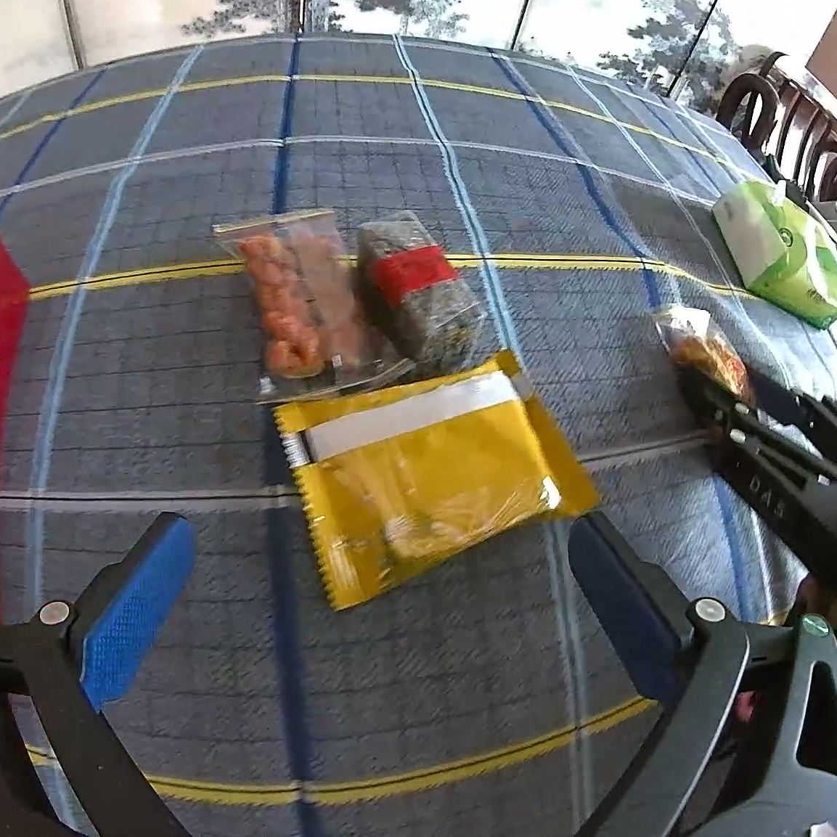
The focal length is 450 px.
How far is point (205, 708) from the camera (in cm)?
11.4
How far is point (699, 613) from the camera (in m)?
0.06
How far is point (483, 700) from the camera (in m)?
0.13
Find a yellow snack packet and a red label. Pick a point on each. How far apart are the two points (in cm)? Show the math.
Yellow snack packet: at (410, 475), depth ≈ 14.6 cm
Red label: at (406, 271), depth ≈ 16.2 cm
Offset across the image ≈ 7.2 cm
Depth offset = 16.2 - 14.6 = 1.6 cm
Distance = √(offset across the image² + depth offset²) = √(7.2² + 1.6²) = 7.4 cm
